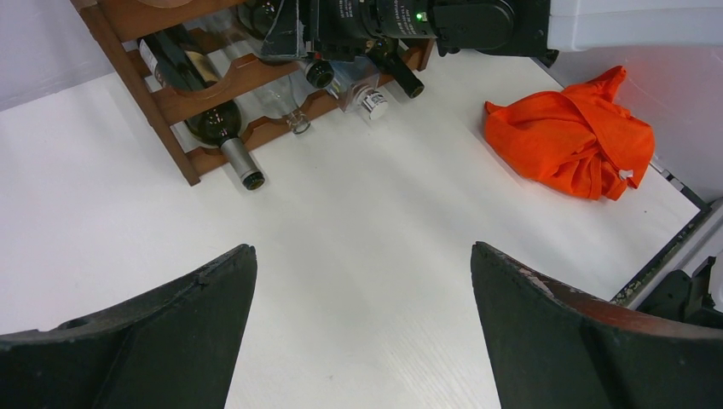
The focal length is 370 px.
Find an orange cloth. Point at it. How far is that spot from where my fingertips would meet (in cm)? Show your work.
Where the fingertips would meet: pixel (362, 251), depth ≈ 14.9 cm
Orange cloth: pixel (568, 138), depth ≈ 52.3 cm
Forward = object depth - fingertip depth = 52.3 - 14.9 = 37.4 cm
Right of the fingertips ≈ 29.0 cm
Down from the fingertips ≈ -11.5 cm
Distance = sqrt(forward^2 + right^2 + down^2) = sqrt(37.4^2 + 29.0^2 + (-11.5)^2) = 48.7 cm
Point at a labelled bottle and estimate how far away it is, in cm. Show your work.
Pixel: (352, 89)
Opposite edges: (334, 96), (378, 83)
Apparent size = sqrt((378 - 334)^2 + (96 - 83)^2) = 46 px
True size ≈ 6.4 cm
Depth = focal length * true size / apparent size = 370 * 6.4 / 46 = 51.5 cm
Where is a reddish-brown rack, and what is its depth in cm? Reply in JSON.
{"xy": [118, 20], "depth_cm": 29.8}
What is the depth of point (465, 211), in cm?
52.7
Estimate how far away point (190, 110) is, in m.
0.41
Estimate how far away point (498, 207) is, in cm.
53.6
